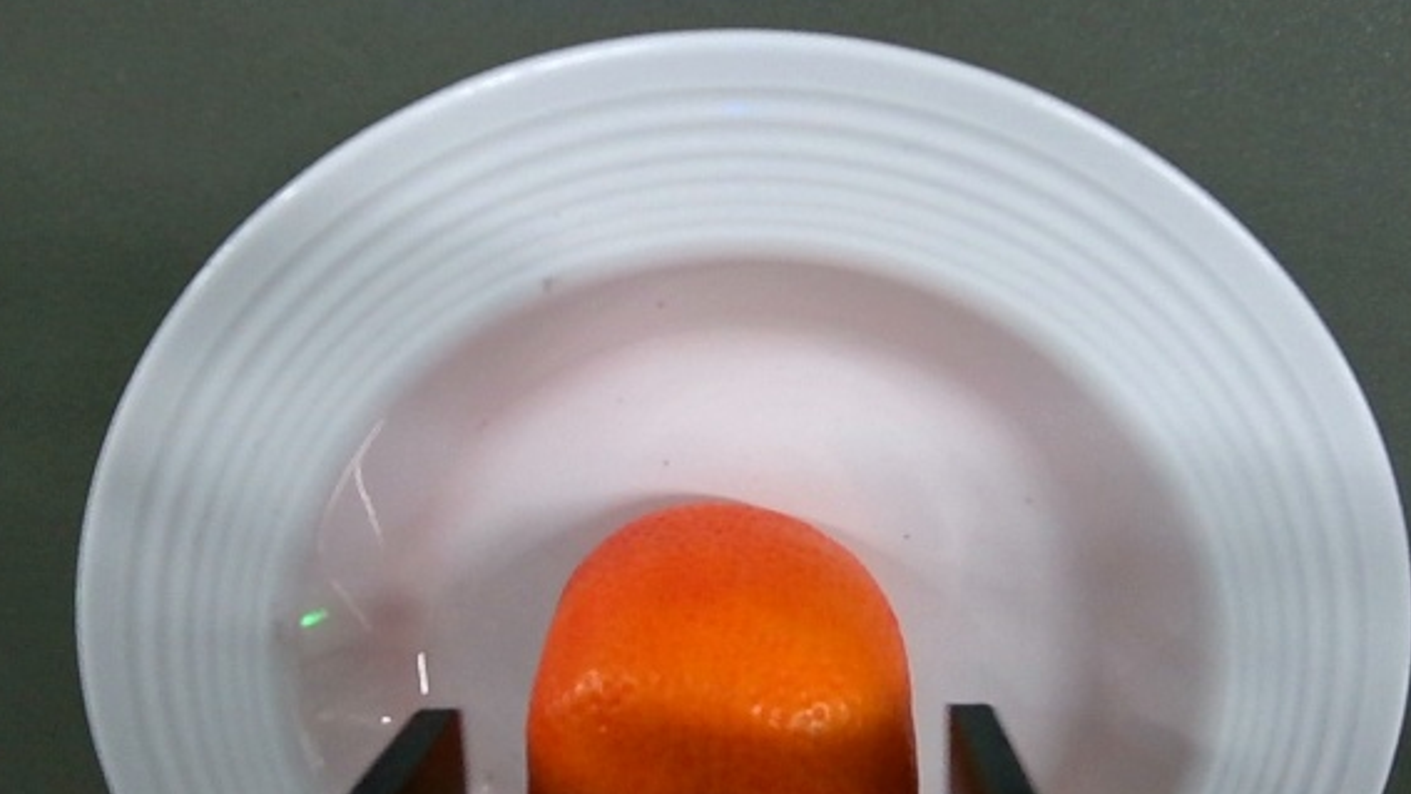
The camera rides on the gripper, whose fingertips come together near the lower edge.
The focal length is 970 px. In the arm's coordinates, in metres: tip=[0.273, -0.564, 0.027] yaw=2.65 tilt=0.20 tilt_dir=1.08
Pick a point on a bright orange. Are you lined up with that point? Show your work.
Bright orange: at (720, 765)
Where the gripper would land: (708, 780)
Error right in the picture ≈ 0.004 m
Error up in the picture ≈ 0.022 m
Picture right, in the arm's axes = (cos(yaw), sin(yaw)) = (cos(2.65), sin(2.65)) = (-0.882, 0.472)
Picture up, in the arm's axes = (-sin(yaw), cos(yaw)) = (-0.472, -0.882)
Move = error right × picture right + error up × picture up = 0.004 × (-0.882, 0.472) + 0.022 × (-0.472, -0.882) = (-0.014, -0.018) m
Goal = tip + move = (0.273, -0.564) + (-0.014, -0.018) = (0.259, -0.582) m
Distance to move = √((-0.014)² + (-0.018)²) = 0.023 m
Lined up (within 0.02 m)? 0.023 ≥ 0.02, so no
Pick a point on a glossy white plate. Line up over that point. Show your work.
Glossy white plate: at (1210, 431)
Where the gripper would land: (708, 780)
Error right in the picture ≈ 0.080 m
Error up in the picture ≈ 0.060 m
Picture right, in the arm's axes = (cos(yaw), sin(yaw)) = (cos(2.65), sin(2.65)) = (-0.882, 0.472)
Picture up, in the arm's axes = (-sin(yaw), cos(yaw)) = (-0.472, -0.882)
Move = error right × picture right + error up × picture up = 0.080 × (-0.882, 0.472) + 0.060 × (-0.472, -0.882) = (-0.099, -0.015) m
Goal = tip + move = (0.273, -0.564) + (-0.099, -0.015) = (0.174, -0.579) m
Distance to move = √((-0.099)² + (-0.015)²) = 0.100 m
Lined up already (within 0.02 m)? 0.100 ≥ 0.02, so no
